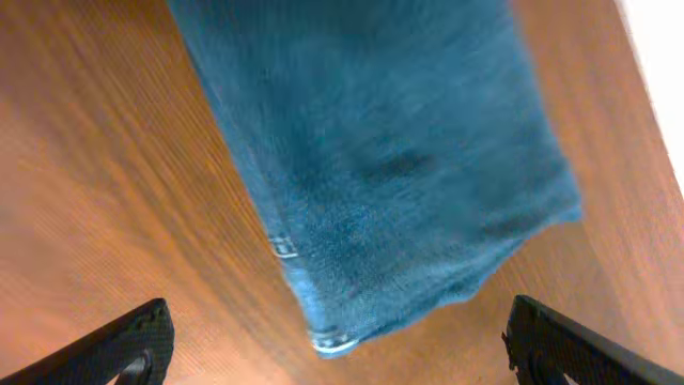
How far is the blue garment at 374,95 from me, looking through this camera? Roughly is fine. Reply in plain English.
Answer:
I'd say 22 cm.
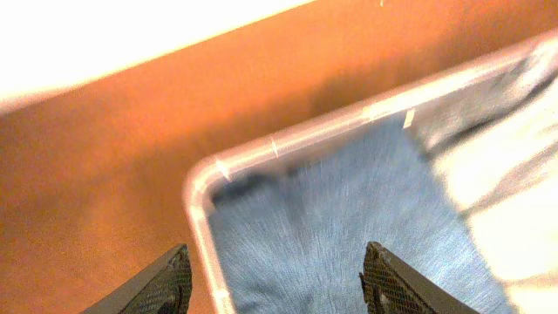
How far is the blue garment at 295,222 from me, looking through this camera? Roughly is fine. Reply in plain English.
Answer:
I'd say 21 cm.
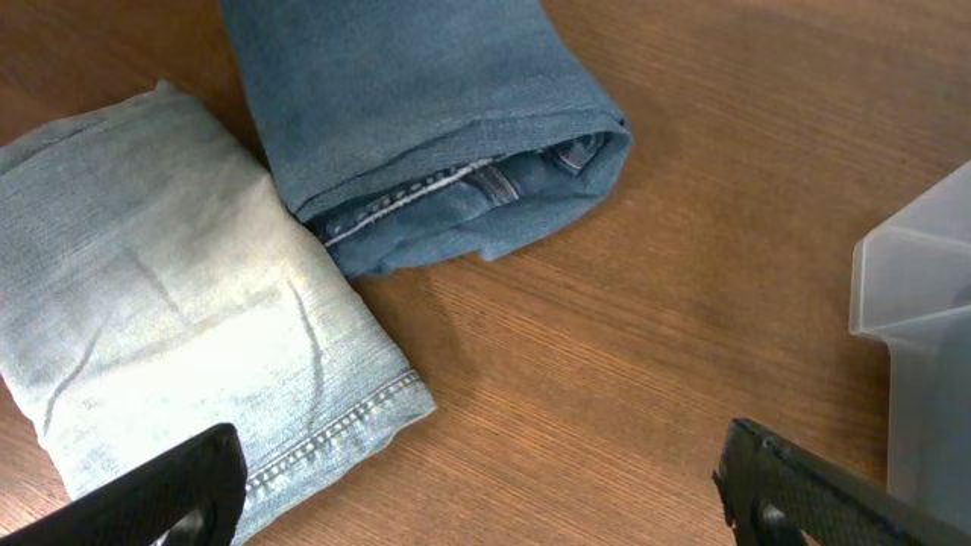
How far is the blue denim at 443,128 from me, looking through this camera? Roughly is fine. Reply in plain English.
Answer:
I'd say 25 cm.
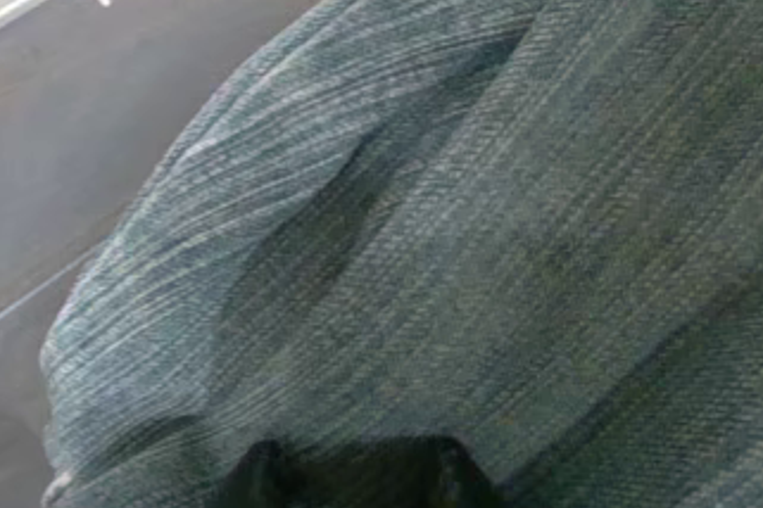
How far is the blue denim from me, looking through this camera? Roughly is fine. Reply in plain English.
Answer:
I'd say 9 cm.
